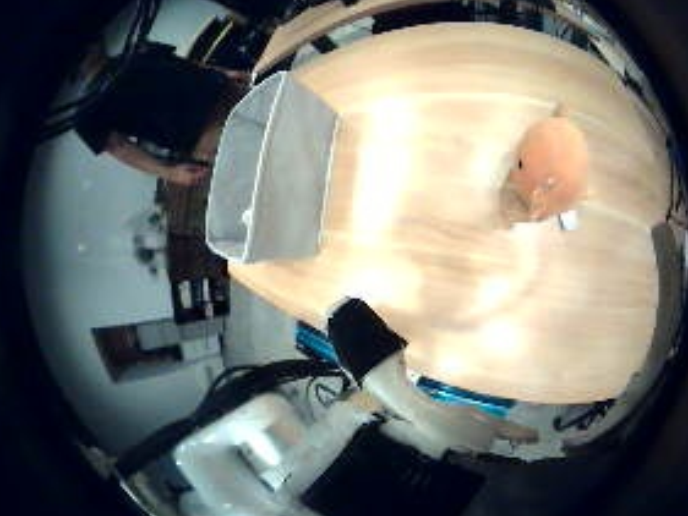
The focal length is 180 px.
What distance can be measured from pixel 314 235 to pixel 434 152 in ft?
0.862

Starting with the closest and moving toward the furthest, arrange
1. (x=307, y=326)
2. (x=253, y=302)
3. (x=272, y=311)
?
(x=307, y=326), (x=272, y=311), (x=253, y=302)

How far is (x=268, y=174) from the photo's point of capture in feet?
0.799

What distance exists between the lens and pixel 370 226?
314 millimetres

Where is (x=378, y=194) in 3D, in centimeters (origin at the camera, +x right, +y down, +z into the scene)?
(5.9, -11.0, 30.1)

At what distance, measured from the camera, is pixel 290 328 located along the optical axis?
163.3 cm

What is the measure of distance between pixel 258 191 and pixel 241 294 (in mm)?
2349

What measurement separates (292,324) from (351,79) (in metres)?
1.717

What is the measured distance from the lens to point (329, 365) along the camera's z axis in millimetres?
317

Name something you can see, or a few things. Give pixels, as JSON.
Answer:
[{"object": "clear plastic container", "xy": [272, 167]}]

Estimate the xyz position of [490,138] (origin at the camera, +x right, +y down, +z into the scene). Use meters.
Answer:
(0.220, -0.176, 0.187)

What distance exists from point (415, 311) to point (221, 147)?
54.3 cm

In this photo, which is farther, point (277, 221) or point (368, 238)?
point (368, 238)

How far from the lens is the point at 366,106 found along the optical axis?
0.297 meters

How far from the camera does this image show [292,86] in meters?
0.223

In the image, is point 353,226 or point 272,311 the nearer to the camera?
point 353,226

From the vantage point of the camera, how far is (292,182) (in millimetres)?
284

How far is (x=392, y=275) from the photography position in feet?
0.976
